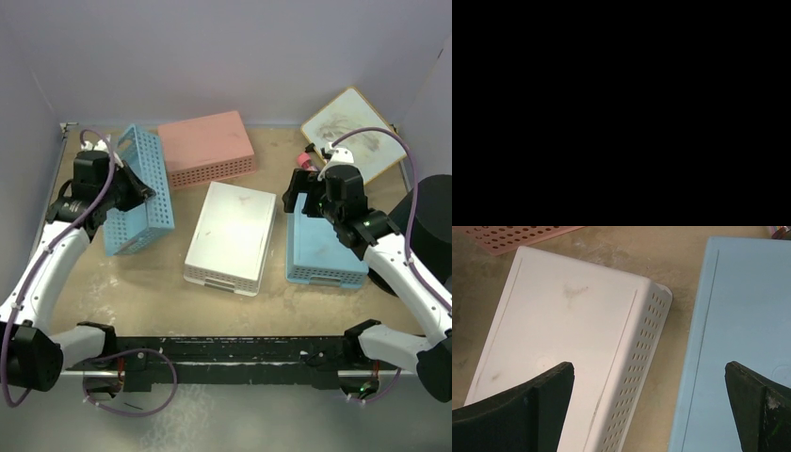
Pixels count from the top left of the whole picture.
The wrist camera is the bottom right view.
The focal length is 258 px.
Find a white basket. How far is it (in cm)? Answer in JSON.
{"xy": [561, 330], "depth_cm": 29.9}
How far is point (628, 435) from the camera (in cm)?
35.4
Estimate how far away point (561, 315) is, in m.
0.301
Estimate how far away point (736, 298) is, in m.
0.255
